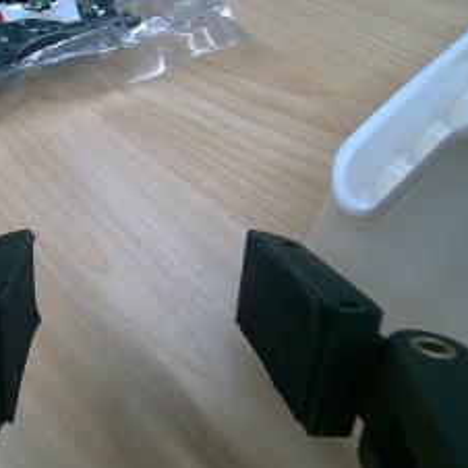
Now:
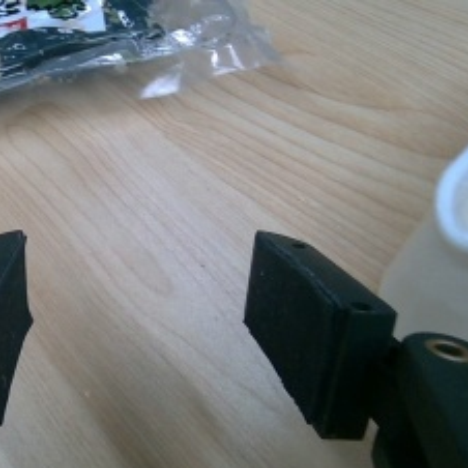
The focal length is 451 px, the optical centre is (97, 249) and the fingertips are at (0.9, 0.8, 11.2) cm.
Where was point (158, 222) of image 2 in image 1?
[99, 205]
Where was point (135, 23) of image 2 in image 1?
[106, 12]
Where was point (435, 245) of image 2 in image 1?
[336, 212]
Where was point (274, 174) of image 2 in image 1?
[208, 157]
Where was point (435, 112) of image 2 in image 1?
[358, 98]
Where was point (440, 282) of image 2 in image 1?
[339, 246]
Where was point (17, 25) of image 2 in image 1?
out of view
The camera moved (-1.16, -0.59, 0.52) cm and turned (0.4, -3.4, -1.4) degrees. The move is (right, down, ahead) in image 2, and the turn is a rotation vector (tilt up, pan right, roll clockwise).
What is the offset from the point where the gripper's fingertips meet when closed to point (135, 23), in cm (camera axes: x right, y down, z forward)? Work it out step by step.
In image 1: (106, 12)
Lens distortion: small
Without the rotation = (106, 12) rotated by (-0.4, 3.4, 1.4) degrees = (139, 16)
Shift in y = 16 − 23 = -7 px, too small to triangulate
Depth ≈ 19.7 cm
Right of the camera = (x − centre x) × depth ÷ focal length = (135 − 97) × 19.7 ÷ 451 = 1.7 cm
Down from the camera = (y − centre y) × depth ÷ focal length = (23 − 249) × 19.7 ÷ 451 = -9.9 cm
Offset = (right, down, depth) − fingertips = (1.7, -9.9, 19.7) − (0.9, 0.8, 11.2) = (0.8, -10.7, 8.5) cm
Between the fingers? no
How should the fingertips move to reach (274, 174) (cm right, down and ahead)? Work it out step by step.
In image 1: (208, 157)
Lens distortion: small
Without the rotation = (208, 157) rotated by (-0.4, 3.4, 1.4) degrees = (239, 162)
Shift in x = 239 − 274 = -35 px
Pixels from centre = 239 − 97 = 142 px
Depth = (focal length × move right − pixels from centre × move ahead) ÷ shift = (451 × (-1.16) − 142 × 0.52) ÷ (-35) = (-523.16 − 73.84) ÷ (-35) = -597 ÷ (-35) = 17.1 cm
Right of the camera = (x − centre x) × depth ÷ focal length = (274 − 97) × 17.1 ÷ 451 = 6.7 cm
Down from the camera = (y − centre y) × depth ÷ focal length = (174 − 249) × 17.1 ÷ 451 = -2.8 cm
Offset = (right, down, depth) − fingertips = (6.7, -2.8, 17.1) − (0.9, 0.8, 11.2) = (5.8, -3.6, 5.9) cm
Between the fingers? no
